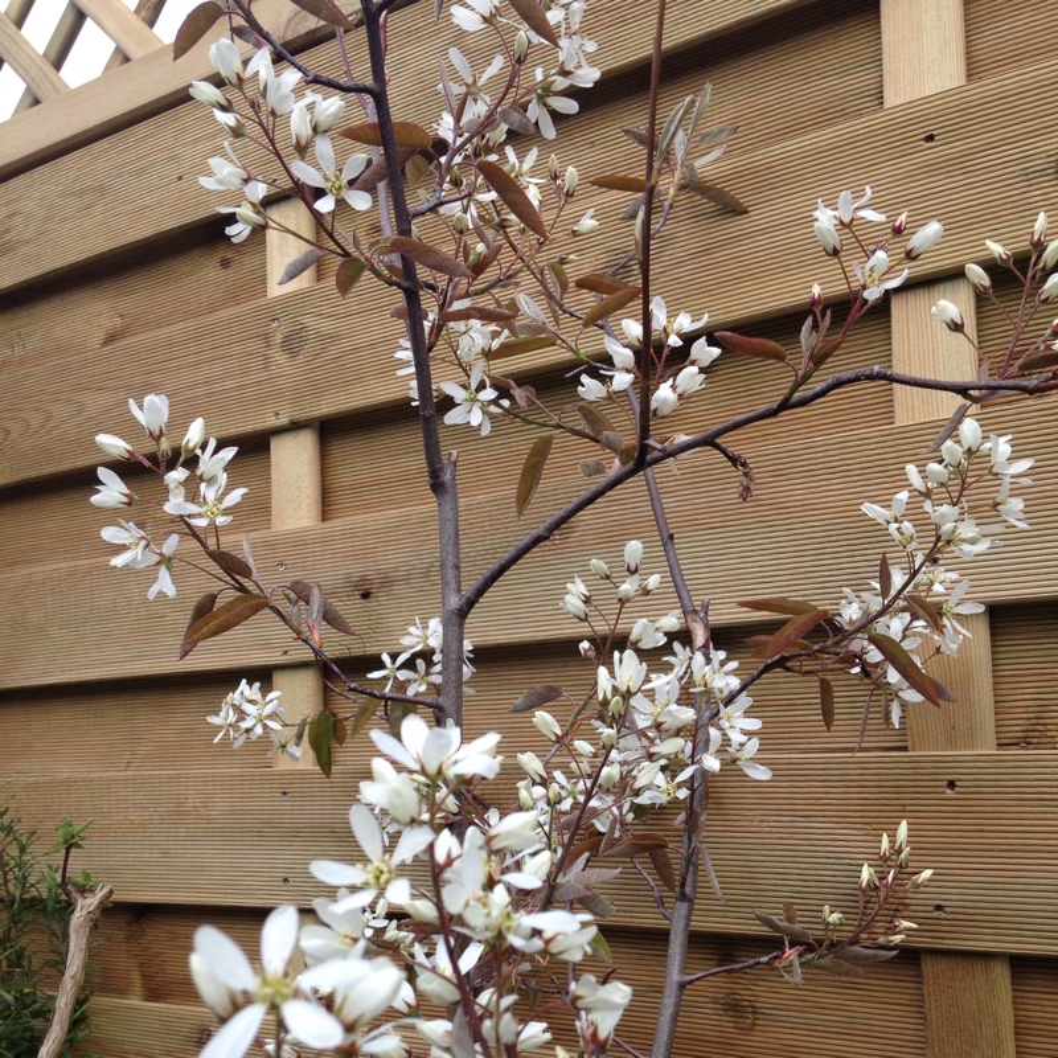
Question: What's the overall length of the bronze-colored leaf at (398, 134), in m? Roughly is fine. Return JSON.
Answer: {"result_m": 0.05}

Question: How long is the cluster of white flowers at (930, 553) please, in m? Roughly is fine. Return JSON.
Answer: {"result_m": 0.16}

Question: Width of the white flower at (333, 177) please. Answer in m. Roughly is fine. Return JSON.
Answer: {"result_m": 0.04}

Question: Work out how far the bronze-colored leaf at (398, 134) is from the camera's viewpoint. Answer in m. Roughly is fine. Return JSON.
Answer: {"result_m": 0.73}

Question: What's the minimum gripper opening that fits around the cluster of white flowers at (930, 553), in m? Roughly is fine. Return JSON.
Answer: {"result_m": 0.08}

